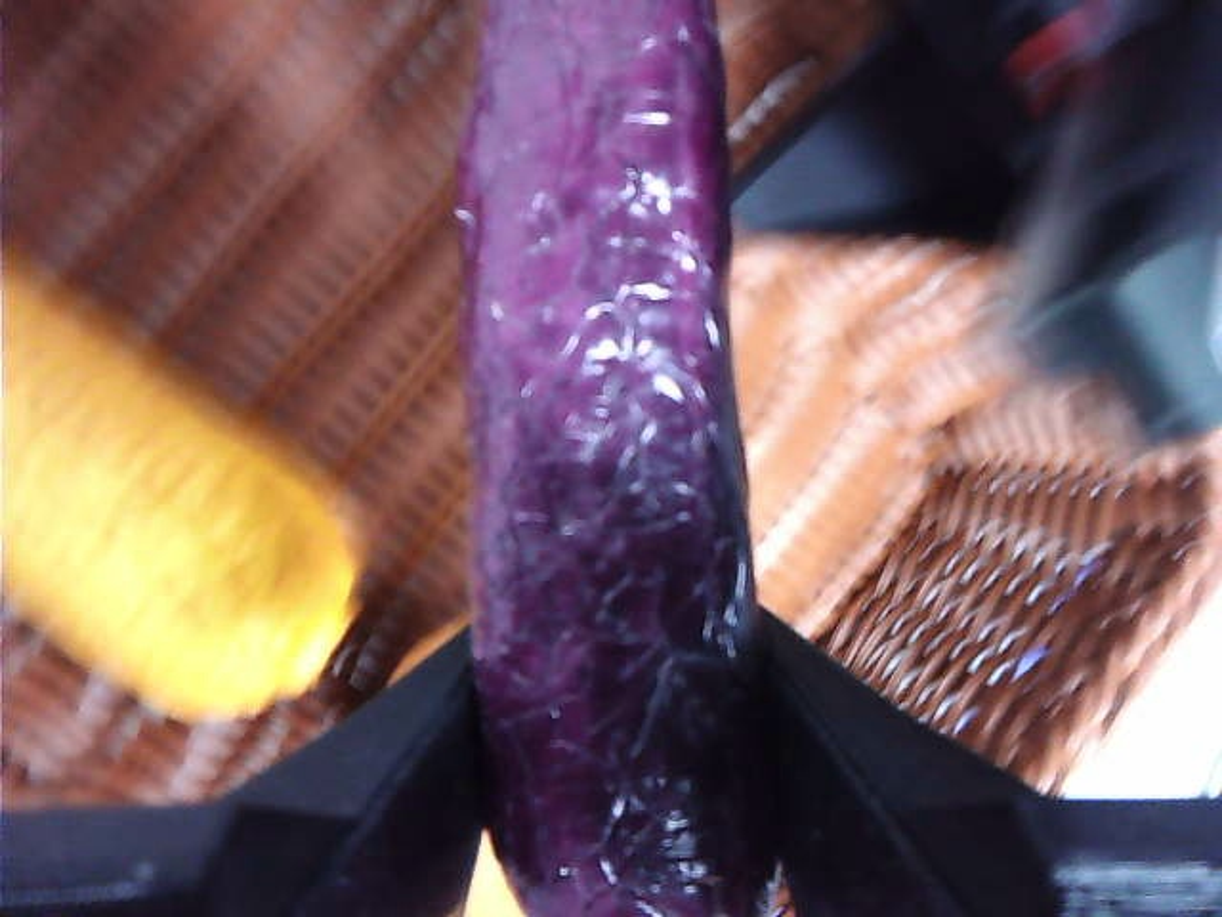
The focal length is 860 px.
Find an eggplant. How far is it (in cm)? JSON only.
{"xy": [602, 440], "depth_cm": 9.0}
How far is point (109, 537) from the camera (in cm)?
16.8
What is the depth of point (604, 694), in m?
0.090
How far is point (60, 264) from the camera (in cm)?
19.5
